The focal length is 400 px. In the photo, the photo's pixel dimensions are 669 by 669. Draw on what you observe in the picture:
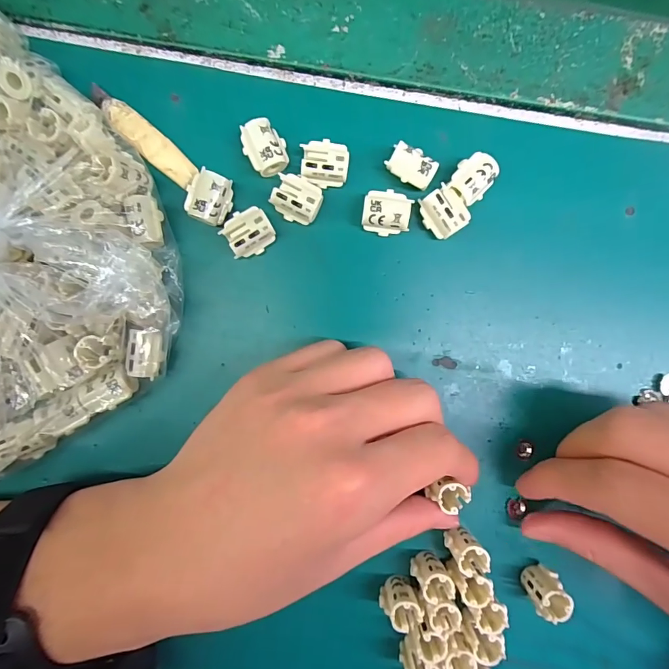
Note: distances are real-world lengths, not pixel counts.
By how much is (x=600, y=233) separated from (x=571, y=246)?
0.052 ft

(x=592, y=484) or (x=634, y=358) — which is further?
(x=634, y=358)

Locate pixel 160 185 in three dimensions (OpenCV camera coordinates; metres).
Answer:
(-0.083, -0.071, 0.191)

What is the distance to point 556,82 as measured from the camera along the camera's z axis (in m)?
0.197

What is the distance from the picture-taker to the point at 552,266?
202 mm

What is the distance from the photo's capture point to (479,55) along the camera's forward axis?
19.6 cm

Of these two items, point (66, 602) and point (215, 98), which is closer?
point (66, 602)

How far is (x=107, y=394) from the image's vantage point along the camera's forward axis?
0.597 feet

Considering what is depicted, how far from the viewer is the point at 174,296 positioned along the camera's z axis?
0.625 feet

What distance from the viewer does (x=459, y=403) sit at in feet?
0.662

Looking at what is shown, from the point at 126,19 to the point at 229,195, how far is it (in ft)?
0.315

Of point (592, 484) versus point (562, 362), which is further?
point (562, 362)

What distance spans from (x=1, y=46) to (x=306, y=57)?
5.07 inches

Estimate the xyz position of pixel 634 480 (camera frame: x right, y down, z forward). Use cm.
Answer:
(10.5, 5.1, 14.1)

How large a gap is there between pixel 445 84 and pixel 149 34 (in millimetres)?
143

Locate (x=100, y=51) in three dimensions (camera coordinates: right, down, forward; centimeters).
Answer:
(-11.0, -13.3, 18.9)

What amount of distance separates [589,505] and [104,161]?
0.237 meters

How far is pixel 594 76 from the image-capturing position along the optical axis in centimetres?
19.7

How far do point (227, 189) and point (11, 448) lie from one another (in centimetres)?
15.2

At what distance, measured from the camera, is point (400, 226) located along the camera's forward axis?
18.8 centimetres

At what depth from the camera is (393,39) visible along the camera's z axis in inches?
7.66
